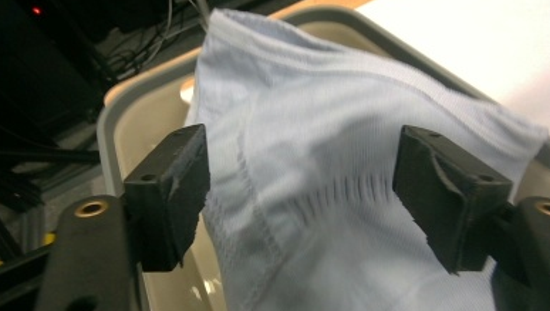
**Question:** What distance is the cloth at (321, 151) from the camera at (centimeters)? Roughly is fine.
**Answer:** It's about 13 cm away.

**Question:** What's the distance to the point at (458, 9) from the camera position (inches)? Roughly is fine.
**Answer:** The point at (458, 9) sits about 14 in away.

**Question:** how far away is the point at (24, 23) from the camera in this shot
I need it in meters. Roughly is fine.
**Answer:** It's 1.04 m away.

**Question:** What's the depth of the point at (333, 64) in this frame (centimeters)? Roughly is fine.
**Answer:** The point at (333, 64) sits about 14 cm away.

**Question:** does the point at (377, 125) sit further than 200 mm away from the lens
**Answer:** Nope

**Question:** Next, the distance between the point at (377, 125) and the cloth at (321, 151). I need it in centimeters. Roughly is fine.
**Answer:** My estimate is 3 cm.

